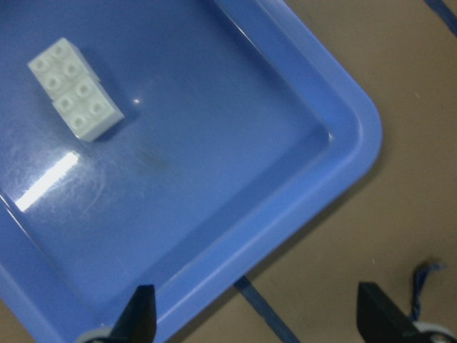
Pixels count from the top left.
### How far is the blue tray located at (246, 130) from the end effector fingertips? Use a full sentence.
The separation between the fingertips and the blue tray located at (246, 130) measures 11.8 cm.

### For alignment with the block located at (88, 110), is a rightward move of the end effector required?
no

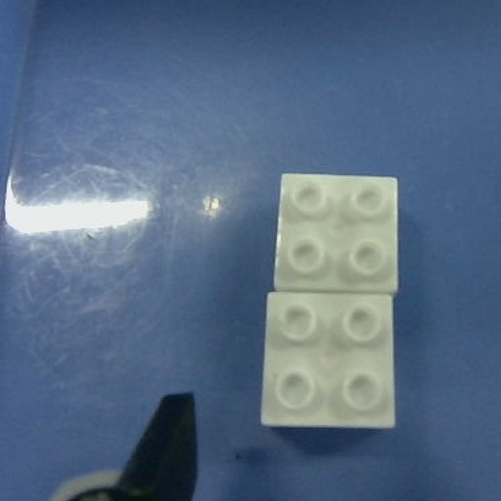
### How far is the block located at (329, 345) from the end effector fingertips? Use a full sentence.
The separation between the fingertips and the block located at (329, 345) measures 2.1 cm.

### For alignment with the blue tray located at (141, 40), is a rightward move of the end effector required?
no

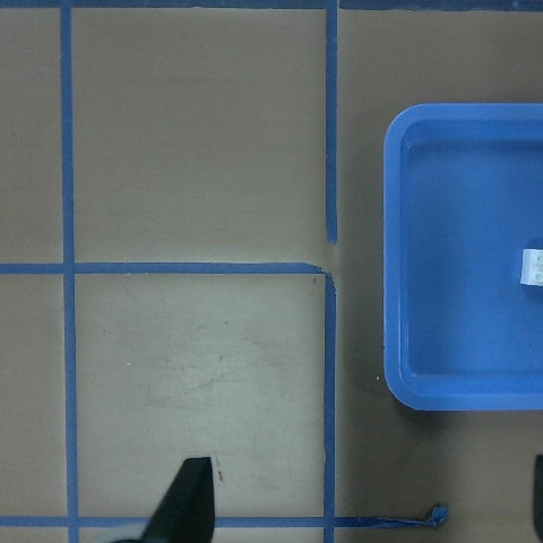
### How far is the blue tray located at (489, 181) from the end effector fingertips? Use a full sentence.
The separation between the fingertips and the blue tray located at (489, 181) measures 37.3 cm.

